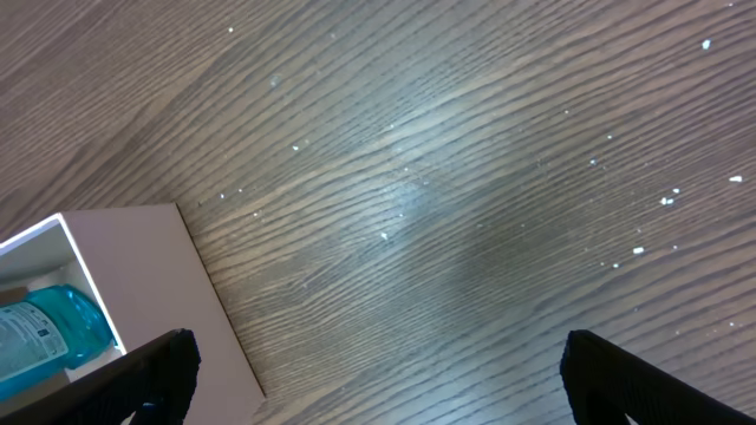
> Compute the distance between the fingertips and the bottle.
34.4 cm
